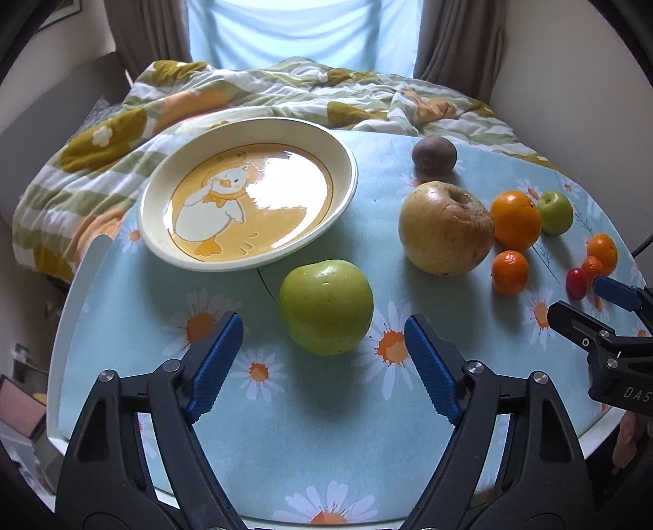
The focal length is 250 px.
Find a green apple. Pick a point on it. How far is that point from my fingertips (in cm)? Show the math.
Where the fingertips would meet: pixel (324, 315), depth ≈ 13.1 cm
Green apple: pixel (325, 307), depth ≈ 12.3 cm
Forward = object depth − fingertip depth = 12.3 − 13.1 = -0.8 cm
Right of the fingertips ≈ 0.1 cm
Down from the fingertips ≈ -0.6 cm
Straight-line distance = √(forward² + right² + down²) = √((-0.8)² + 0.1² + (-0.6)²) = 1.0 cm
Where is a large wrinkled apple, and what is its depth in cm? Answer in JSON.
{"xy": [446, 228], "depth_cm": 14.2}
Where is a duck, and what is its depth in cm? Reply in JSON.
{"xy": [249, 192], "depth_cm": 22.6}
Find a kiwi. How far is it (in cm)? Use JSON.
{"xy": [434, 153], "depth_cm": 23.6}
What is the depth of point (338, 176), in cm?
22.2
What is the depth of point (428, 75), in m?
1.069
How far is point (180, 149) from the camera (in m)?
0.226
